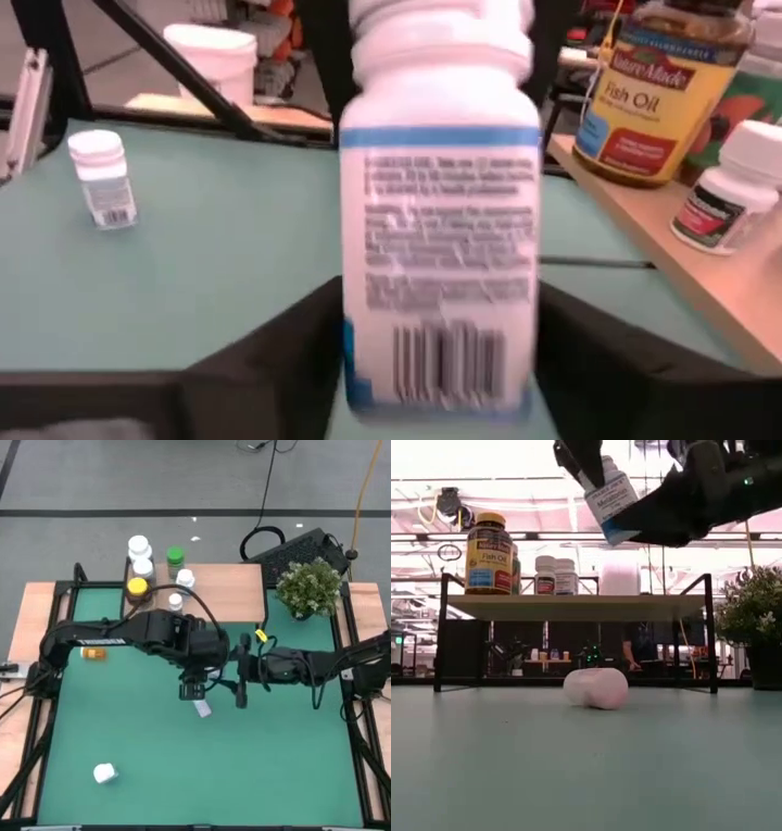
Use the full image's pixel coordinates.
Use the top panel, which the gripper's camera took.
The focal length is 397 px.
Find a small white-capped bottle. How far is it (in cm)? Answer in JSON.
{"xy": [101, 177], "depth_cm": 34.6}
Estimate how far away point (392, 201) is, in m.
0.070
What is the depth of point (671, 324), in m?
0.384
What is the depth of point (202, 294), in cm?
33.3
